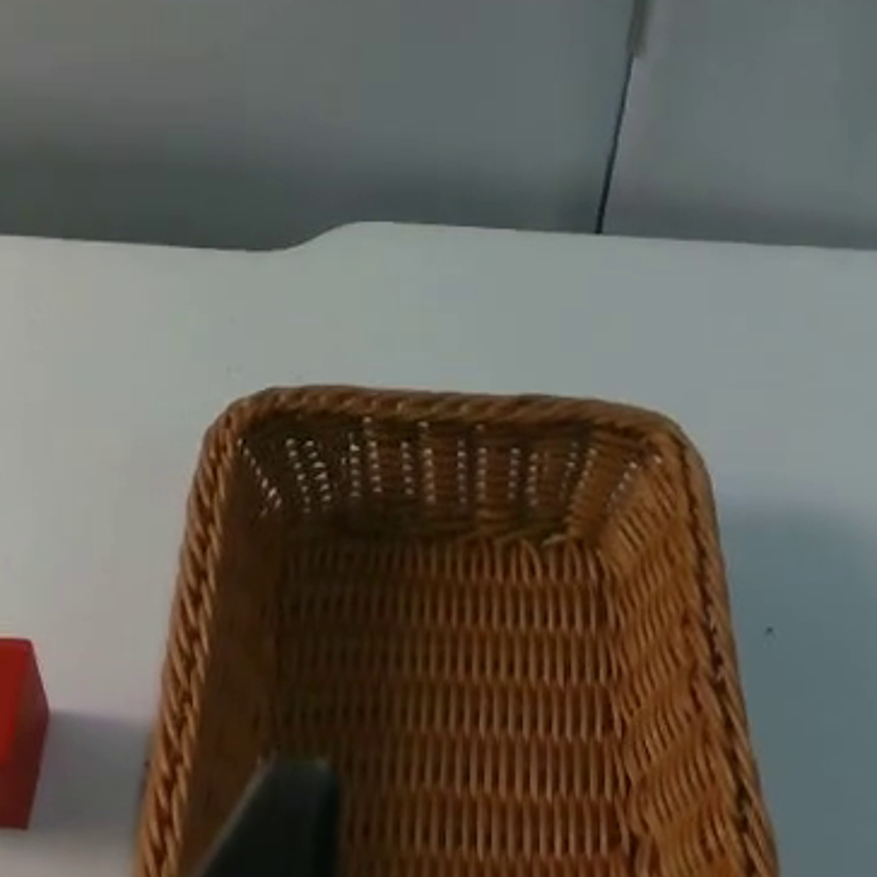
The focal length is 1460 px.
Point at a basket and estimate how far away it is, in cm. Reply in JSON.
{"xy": [179, 671], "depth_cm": 50.8}
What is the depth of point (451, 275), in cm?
74.2
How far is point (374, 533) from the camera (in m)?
0.624
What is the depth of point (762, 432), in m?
0.681
